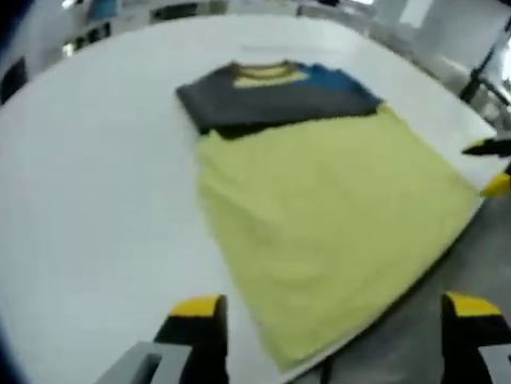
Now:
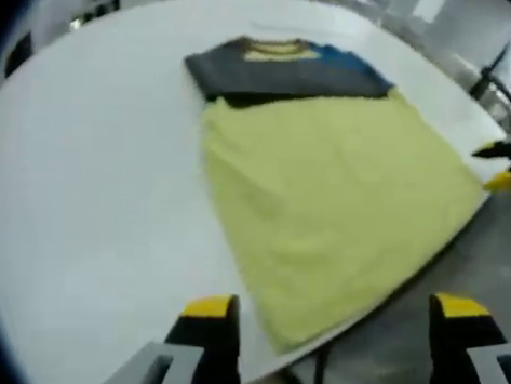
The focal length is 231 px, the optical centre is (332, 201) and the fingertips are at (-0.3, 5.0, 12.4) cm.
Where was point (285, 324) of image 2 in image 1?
[286, 343]
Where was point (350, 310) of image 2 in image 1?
[348, 327]
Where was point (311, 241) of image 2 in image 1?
[308, 264]
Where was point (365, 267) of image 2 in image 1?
[362, 285]
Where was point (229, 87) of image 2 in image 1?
[221, 118]
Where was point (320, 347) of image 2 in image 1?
[321, 362]
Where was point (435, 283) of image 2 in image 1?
[432, 294]
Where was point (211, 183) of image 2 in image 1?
[209, 216]
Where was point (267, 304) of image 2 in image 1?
[268, 324]
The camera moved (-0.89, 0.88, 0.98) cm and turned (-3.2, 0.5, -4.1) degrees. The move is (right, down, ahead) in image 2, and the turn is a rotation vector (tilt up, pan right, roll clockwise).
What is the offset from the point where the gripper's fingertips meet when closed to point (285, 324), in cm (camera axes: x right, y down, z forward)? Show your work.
Same point in image 1: (286, 343)
Lens distortion: too large to triangulate
Depth ≈ 13.4 cm
Right of the camera ≈ -3.1 cm
Down from the camera ≈ 8.1 cm
Offset = (right, down, depth) - fingertips = (-3.1, 8.1, 13.4) - (-0.3, 5.0, 12.4) = (-2.8, 3.1, 1.0) cm
Between the fingers? no
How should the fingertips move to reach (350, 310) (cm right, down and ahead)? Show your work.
Same point in image 1: (348, 327)
Lens distortion: large, but it has little effect on this depth
Corrected for the turn = (348, 327) rotated by (3.2, -0.5, 4.1) degrees = (337, 311)
Disparity in x = 337 - 350 = -13 px
Pixels from centre = 337 - 332 = 5 px
Depth = (focal length · move right - pixels from centre · move ahead) / disparity = (231 · (-0.89) - 5 · 0.98) / (-13) = (-205.59 - 4.9) / (-13) = -210.49 / (-13) = 16.2 cm
Right of the camera ≈ 1.4 cm
Down from the camera ≈ 8.4 cm
Offset = (right, down, depth) - fingertips = (1.4, 8.4, 16.2) - (-0.3, 5.0, 12.4) = (1.7, 3.4, 3.8) cm
Between the fingers? no
